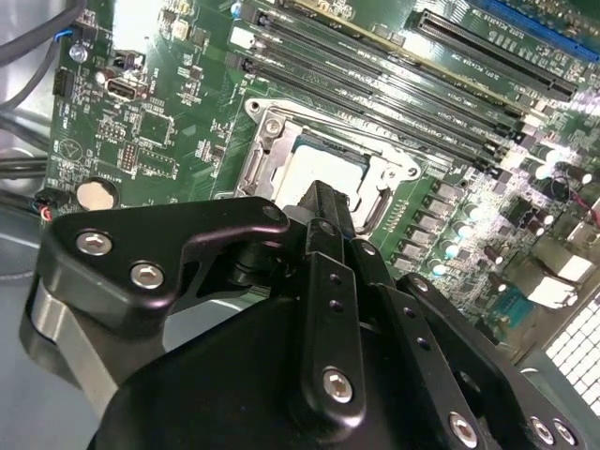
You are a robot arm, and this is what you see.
depth of the spot at (514, 255):
0.24 m
depth of the spot at (509, 267):
0.24 m
depth of the spot at (525, 247):
0.24 m
depth of the spot at (367, 143):
0.20 m
